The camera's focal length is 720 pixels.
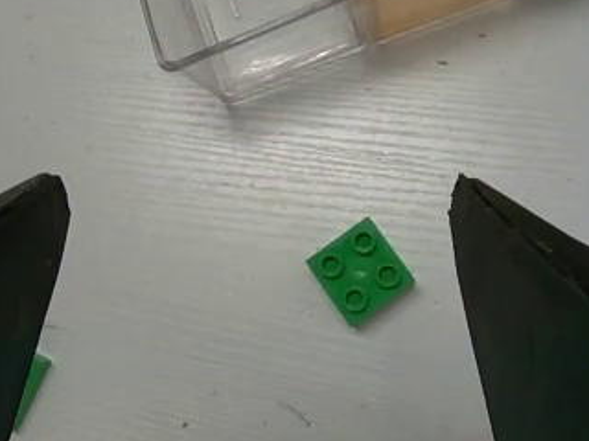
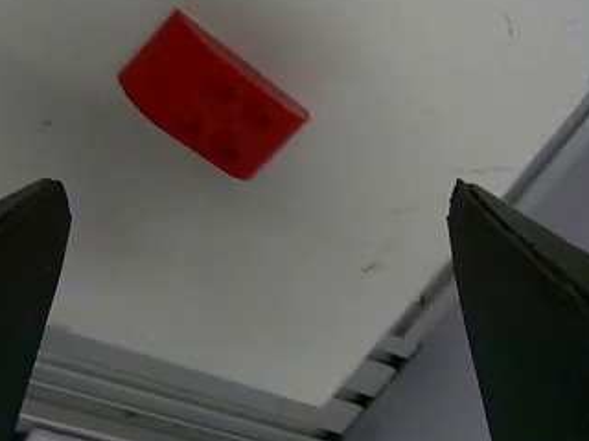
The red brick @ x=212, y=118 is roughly 3.4cm across.
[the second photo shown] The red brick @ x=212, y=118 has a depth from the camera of 24.0cm.
